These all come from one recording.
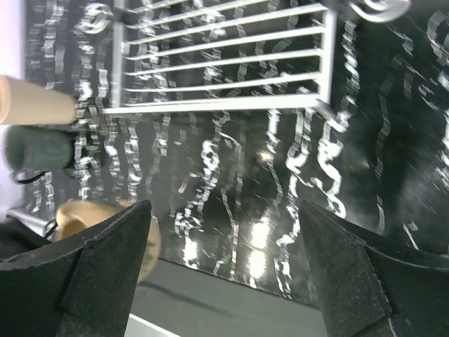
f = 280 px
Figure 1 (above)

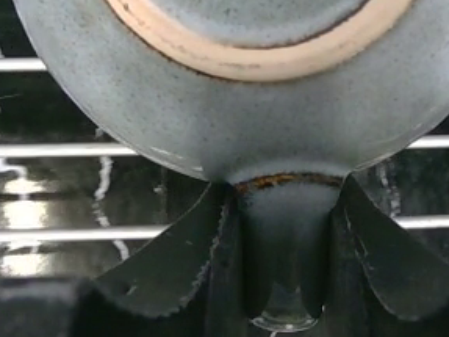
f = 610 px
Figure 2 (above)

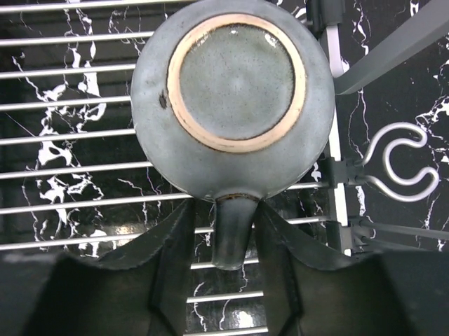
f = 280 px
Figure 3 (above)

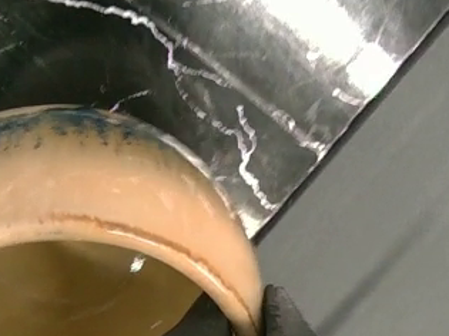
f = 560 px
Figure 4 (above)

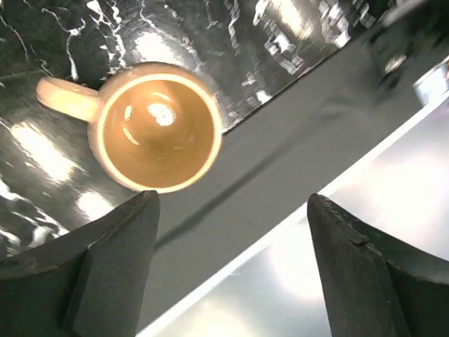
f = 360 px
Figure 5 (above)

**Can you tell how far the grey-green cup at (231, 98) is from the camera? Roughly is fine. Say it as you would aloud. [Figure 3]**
Four inches.

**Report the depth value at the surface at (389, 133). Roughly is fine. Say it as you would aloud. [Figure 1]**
Twelve inches.

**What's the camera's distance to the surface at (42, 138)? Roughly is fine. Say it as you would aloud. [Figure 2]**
Nine inches.

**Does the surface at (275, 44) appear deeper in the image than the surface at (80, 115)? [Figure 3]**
No.

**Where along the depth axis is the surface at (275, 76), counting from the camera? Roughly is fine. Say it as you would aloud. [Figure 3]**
Four inches.

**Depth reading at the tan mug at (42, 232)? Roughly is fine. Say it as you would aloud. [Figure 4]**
Four inches.

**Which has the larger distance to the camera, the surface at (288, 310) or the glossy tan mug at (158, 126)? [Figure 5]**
The surface at (288, 310).

